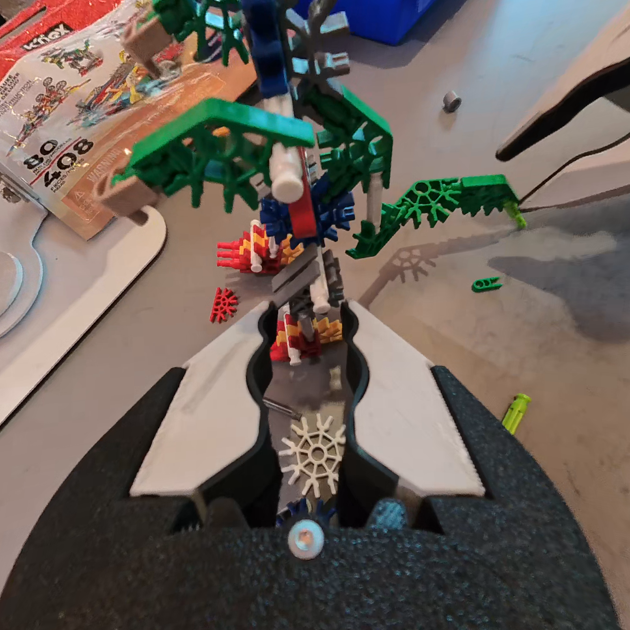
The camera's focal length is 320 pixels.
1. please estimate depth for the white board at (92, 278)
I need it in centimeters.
21.4 cm.
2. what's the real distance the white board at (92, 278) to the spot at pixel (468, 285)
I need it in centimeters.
23.9 cm.
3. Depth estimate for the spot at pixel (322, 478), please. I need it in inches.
5.8 in.
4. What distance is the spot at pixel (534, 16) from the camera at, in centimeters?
27.2 cm.
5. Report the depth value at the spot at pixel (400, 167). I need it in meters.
0.225 m.
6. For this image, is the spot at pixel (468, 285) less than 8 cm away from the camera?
No.
